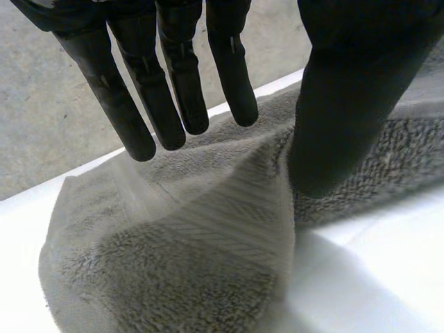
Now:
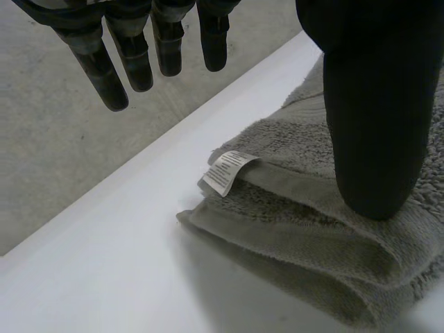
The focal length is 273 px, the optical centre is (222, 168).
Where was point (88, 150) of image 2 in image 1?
[68, 132]
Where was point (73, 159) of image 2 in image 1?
[49, 138]
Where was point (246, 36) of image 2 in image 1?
[259, 55]
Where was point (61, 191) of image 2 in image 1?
[25, 169]
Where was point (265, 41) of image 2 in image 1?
[276, 65]
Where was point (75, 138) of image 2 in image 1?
[57, 115]
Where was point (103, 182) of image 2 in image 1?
[77, 169]
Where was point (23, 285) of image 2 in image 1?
out of view
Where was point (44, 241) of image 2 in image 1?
out of view
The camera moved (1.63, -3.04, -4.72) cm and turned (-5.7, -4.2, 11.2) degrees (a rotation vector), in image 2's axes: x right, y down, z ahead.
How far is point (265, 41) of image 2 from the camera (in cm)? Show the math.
Same point in image 1: (276, 65)
Lens distortion: small
With the camera's turn undone = (276, 65) rotated by (5.7, 4.2, -11.2) degrees = (275, 20)
Disparity in y = 20 - 41 = -21 px
Pixels from centre = 20 - 168 = -148 px
Depth = (focal length · move down - pixels from centre · move ahead) / disparity = (273 · (-3.04) - (-148) · (-4.72)) / (-21) = (-829.92 - 698.56) / (-21) = -1528.48 / (-21) = 72.8 cm
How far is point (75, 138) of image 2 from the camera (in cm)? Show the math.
Same point in image 1: (57, 115)
Lens distortion: small
With the camera's turn undone = (57, 115) rotated by (5.7, 4.2, -11.2) degrees = (71, 120)
Disparity in y = 120 - 138 = -18 px
Pixels from centre = 120 - 168 = -48 px
Depth = (focal length · move down - pixels from centre · move ahead) / disparity = (273 · (-3.04) - (-48) · (-4.72)) / (-18) = (-829.92 - 226.56) / (-18) = -1056.48 / (-18) = 58.7 cm
